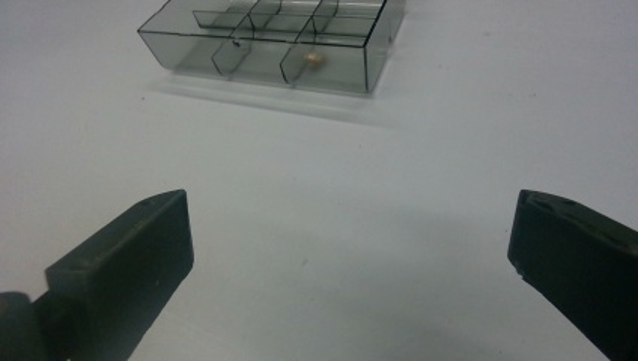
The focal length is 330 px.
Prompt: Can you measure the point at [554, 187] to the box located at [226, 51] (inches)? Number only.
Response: 8.7

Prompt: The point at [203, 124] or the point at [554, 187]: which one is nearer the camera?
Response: point at [554, 187]

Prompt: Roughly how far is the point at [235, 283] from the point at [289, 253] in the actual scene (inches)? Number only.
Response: 1.2

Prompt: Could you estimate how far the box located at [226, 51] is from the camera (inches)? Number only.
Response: 9.2

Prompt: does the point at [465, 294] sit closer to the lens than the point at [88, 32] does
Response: yes

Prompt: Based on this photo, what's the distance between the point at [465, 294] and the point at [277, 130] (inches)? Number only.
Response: 6.0

